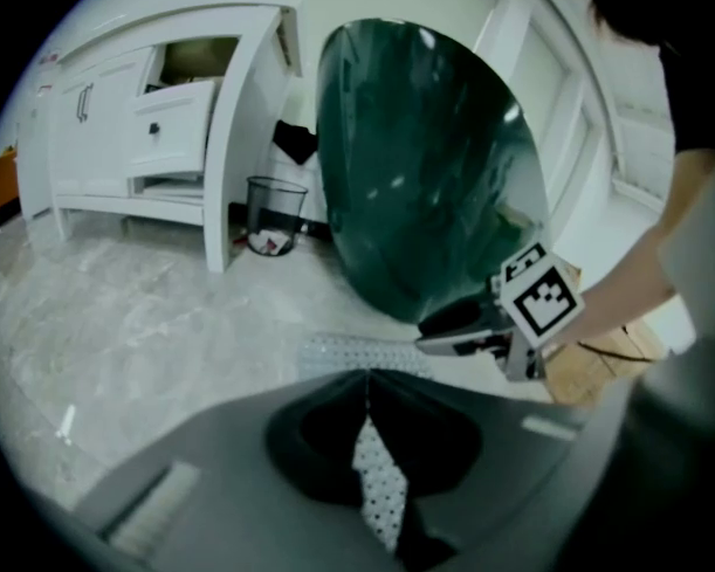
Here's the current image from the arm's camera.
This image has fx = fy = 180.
Q1. I want to know how far the point at (263,363) is from the camera. Round it.
A1. Around 34 cm

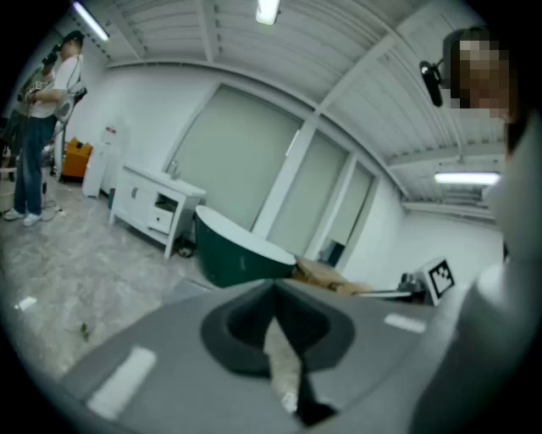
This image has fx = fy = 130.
Q2. I want to know how far the point at (279,253) is from the camera. Round it.
A2. Around 168 cm

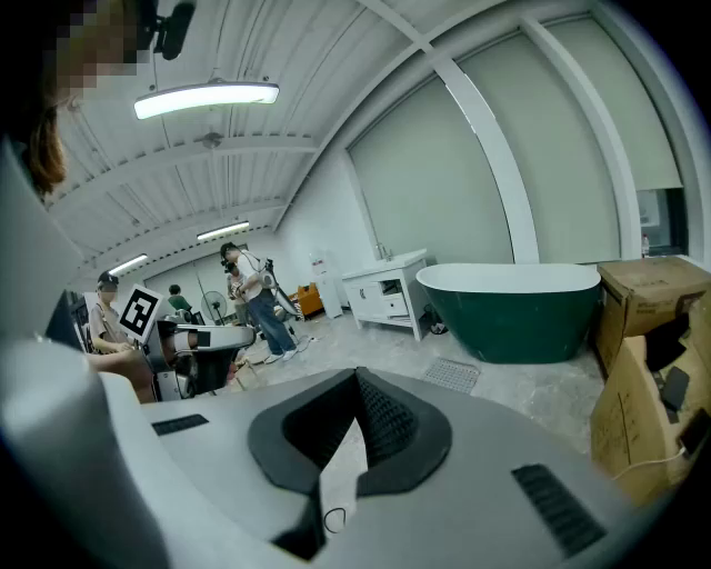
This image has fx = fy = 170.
Q3. I want to know how far the point at (378,311) is from the camera. Round it.
A3. Around 188 cm

